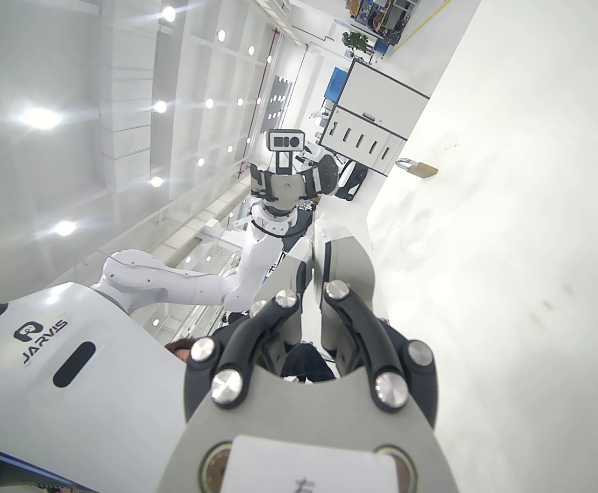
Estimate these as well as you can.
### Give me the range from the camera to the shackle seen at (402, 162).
15.4 inches

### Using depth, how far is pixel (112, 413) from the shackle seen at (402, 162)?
23.9 inches

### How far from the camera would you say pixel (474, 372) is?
7.2 inches

